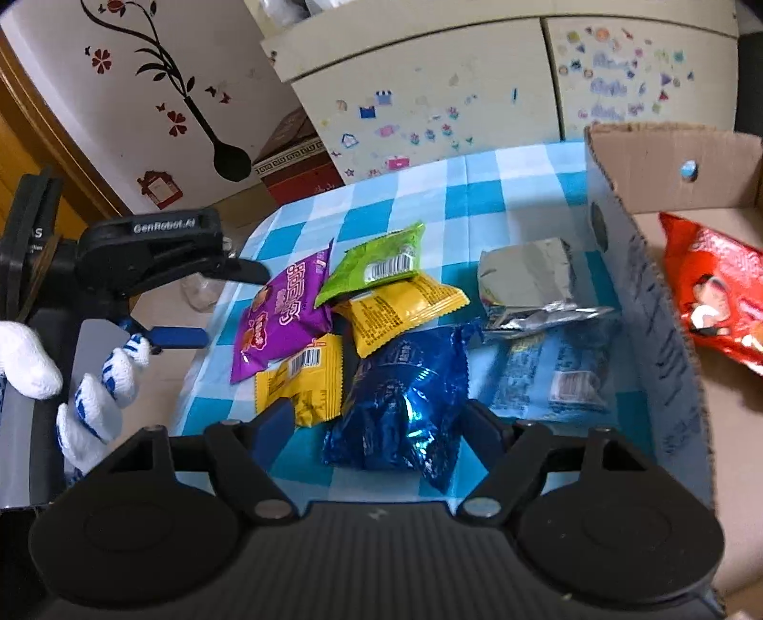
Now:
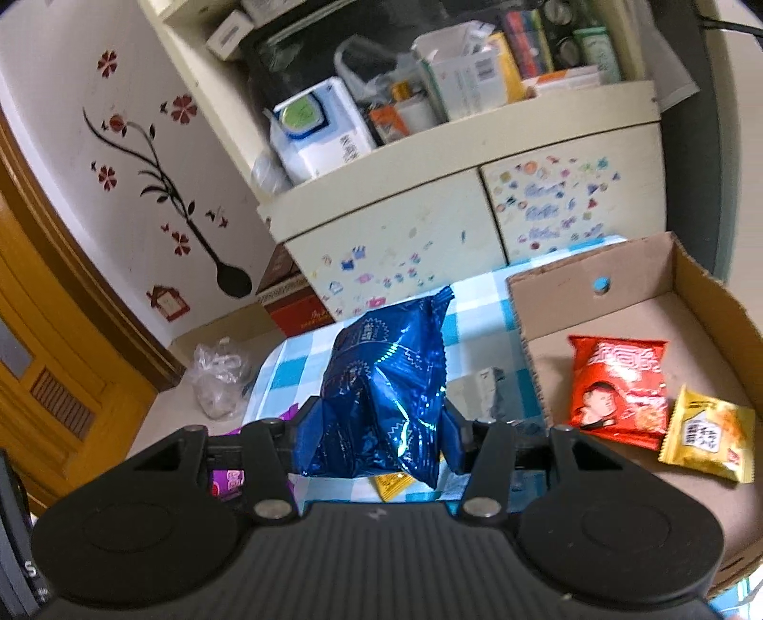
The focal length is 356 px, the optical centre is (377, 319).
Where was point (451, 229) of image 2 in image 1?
[501, 84]
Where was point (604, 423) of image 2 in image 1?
[718, 331]
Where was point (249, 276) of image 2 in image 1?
[249, 156]
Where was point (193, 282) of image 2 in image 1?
[188, 165]
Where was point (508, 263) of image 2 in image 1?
[563, 139]
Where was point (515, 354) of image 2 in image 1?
[580, 232]
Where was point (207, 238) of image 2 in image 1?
[205, 116]
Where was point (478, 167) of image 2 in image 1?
[542, 19]
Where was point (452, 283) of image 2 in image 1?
[495, 149]
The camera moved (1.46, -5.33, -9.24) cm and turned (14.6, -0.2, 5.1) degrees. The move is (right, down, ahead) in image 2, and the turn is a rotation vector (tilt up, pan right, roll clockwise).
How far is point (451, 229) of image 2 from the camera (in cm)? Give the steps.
In image 1: (501, 84)
Lens distortion: too large to triangulate
Depth ≈ 41.9 cm
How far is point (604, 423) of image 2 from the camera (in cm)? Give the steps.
In image 1: (718, 331)
Lens distortion: too large to triangulate
Depth ≈ 20.4 cm
